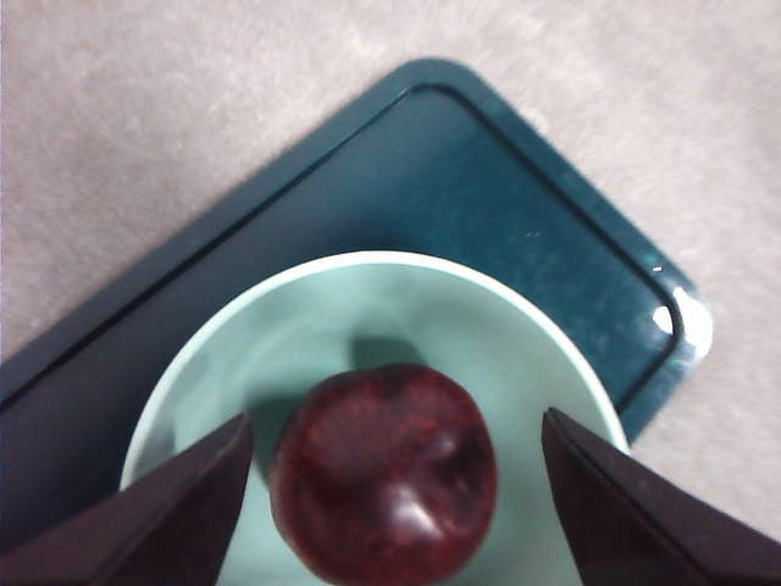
Question: The gripper must shift which way to line up with the tray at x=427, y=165, left or right?
Answer: right

Question: To reach the apple, how far do I go left or right, up or down, forward or back? Report lengths in millimetres.
Answer: left: 5 / down: 11 / back: 0

Question: Would the tray remain out ahead of the end effector after it moves 200 mm forward? Answer yes or no.
Answer: no

Question: How big a vertical shift, in the gripper's frame, aims the gripper at the tray? Report lengths in millimetres.
Answer: up: 42

